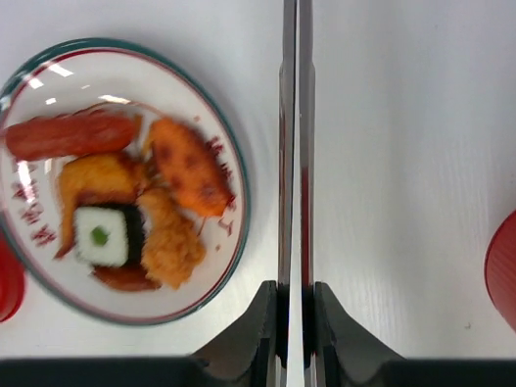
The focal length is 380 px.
Prompt: Does the food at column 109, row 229 need to move down or up in the image so that it reaches the plate at column 78, row 73?
Response: Up

Prompt: Hey, quick question: would the food be narrow enough for the gripper if the fingers open to 20 millimeters?
Response: No

Prompt: Holding the camera still, in which sideways direction must the plate at column 78, row 73 be moved to be centred in the image?
Response: Right

